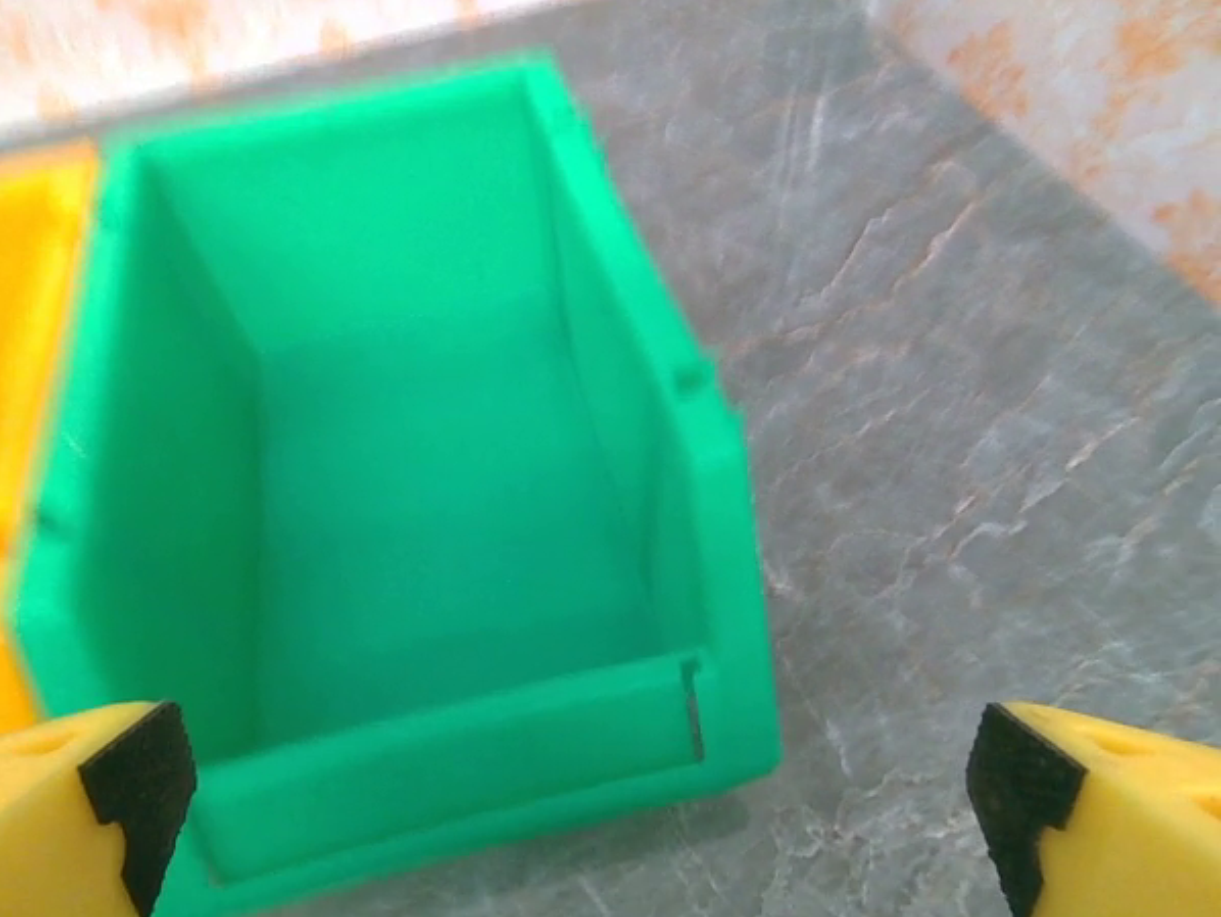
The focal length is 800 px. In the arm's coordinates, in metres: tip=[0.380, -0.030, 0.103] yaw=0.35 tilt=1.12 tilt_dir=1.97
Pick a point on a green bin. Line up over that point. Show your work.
Green bin: pixel (619, 348)
Spot straight below the gripper: (623, 881)
Offset right in the image ≈ 0.006 m
Offset up in the image ≈ 0.090 m
Image right, in the arm's axes = (cos(yaw), sin(yaw)) = (cos(0.35), sin(0.35)) = (0.939, 0.343)
Image up, in the arm's axes = (-sin(yaw), cos(yaw)) = (-0.343, 0.939)
Move = offset right × image right + offset up × image up = 0.006 × (0.939, 0.343) + 0.090 × (-0.343, 0.939) = (-0.025, 0.087) m
Goal = tip + move = (0.380, -0.030) + (-0.025, 0.087) = (0.355, 0.057) m
Distance to move = √((-0.025)² + 0.087²) = 0.091 m
Lined up before the move (within 0.02 m)? 0.091 ≥ 0.02, so no
